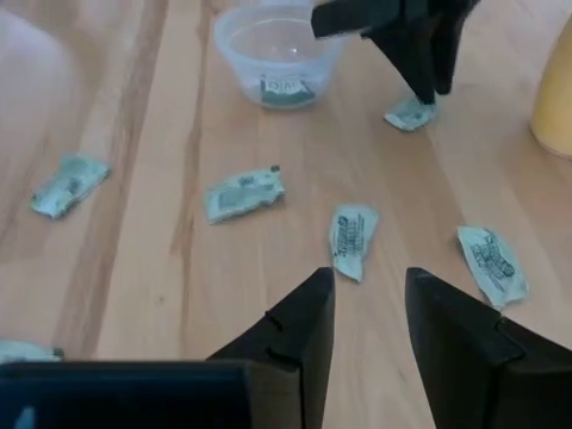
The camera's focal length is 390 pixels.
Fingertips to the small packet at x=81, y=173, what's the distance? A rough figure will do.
262 millimetres.

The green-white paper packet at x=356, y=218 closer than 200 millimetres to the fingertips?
yep

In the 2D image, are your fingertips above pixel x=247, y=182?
Nope.

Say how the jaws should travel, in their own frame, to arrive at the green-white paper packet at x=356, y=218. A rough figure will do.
6 millimetres to the right, then 39 millimetres down, then 153 millimetres forward.

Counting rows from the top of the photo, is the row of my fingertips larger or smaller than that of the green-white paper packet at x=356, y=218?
Larger.

